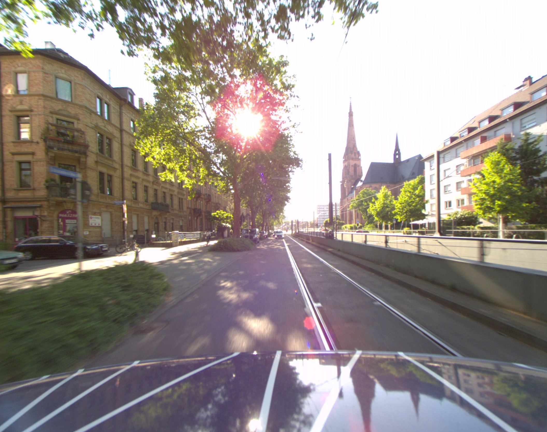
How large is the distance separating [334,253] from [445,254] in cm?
867

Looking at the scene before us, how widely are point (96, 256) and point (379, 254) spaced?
17.6 metres

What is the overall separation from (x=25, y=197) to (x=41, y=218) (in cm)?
199

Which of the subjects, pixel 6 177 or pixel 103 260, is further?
pixel 6 177

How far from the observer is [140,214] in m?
27.6

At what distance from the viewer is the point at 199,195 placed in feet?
154

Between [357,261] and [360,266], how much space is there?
3.73ft

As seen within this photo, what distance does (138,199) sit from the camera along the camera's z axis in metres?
27.2

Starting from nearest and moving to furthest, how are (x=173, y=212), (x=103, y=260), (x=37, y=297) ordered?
(x=37, y=297), (x=103, y=260), (x=173, y=212)

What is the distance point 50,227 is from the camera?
18.7 m

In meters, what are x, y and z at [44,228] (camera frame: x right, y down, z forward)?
(-17.52, 1.07, 18.61)

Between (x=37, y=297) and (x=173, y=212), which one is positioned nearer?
(x=37, y=297)

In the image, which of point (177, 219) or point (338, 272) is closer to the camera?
point (338, 272)

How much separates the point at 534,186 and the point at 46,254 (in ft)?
138

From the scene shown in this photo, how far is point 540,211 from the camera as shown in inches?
913

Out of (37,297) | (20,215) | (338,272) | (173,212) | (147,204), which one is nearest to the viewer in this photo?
(37,297)

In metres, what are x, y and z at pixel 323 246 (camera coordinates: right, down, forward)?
(4.13, 2.58, 19.22)

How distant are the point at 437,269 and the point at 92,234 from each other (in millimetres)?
24650

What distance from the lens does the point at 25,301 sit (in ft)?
12.2

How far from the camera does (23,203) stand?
18.8m

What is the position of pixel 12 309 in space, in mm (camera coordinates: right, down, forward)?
(-3396, 1229, 3098)

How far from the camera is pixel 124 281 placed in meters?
5.43

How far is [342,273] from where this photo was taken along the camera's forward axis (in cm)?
854
